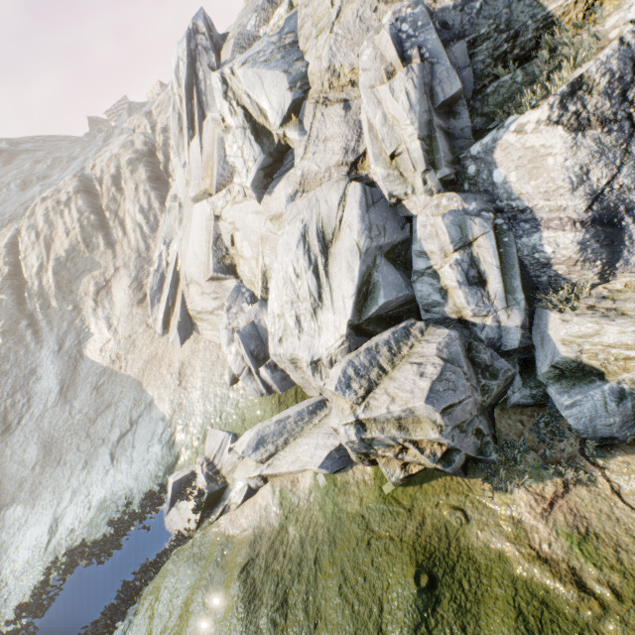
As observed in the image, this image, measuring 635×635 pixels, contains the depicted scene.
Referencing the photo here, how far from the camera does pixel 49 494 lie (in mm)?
16500

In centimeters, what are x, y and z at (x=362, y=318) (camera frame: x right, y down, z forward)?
(118, 4, 830)

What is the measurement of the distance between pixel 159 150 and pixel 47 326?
17.6m

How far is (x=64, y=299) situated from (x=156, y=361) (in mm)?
13537

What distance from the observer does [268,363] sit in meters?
12.4

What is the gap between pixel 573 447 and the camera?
5.84 meters

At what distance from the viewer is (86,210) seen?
2959 cm

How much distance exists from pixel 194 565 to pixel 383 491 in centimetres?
586

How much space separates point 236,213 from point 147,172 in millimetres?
19964

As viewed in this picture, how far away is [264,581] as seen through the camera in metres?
7.22

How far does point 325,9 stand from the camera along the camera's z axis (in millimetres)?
9797

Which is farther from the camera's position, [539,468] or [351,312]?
[351,312]

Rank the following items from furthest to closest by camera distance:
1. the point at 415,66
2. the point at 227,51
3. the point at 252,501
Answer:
the point at 227,51
the point at 252,501
the point at 415,66

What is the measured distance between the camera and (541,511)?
542 cm

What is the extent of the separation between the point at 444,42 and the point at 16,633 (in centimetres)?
2353

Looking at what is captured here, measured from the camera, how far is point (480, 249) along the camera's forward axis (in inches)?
275

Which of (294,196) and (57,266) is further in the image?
(57,266)

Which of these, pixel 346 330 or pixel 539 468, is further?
pixel 346 330

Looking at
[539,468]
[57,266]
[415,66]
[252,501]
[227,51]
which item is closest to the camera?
[539,468]

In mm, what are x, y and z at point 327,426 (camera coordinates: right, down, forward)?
(314, 3269, 9555)

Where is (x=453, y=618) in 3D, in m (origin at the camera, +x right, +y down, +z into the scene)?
(2.19, 4.83, 5.09)

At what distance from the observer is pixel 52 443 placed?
18.7 meters

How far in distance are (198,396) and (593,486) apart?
14232mm
